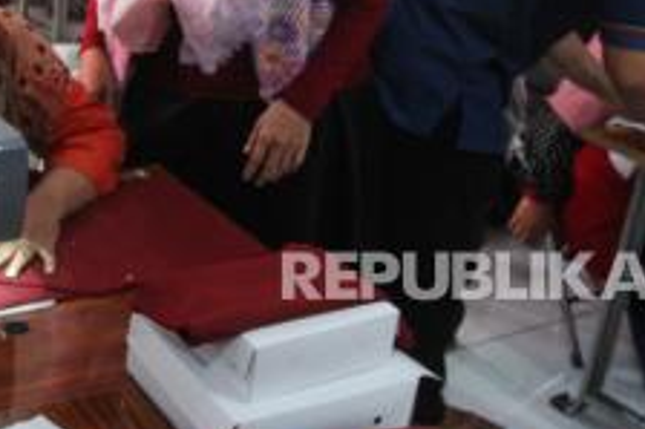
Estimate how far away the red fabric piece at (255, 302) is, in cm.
104.8
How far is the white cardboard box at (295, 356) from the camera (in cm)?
100.8
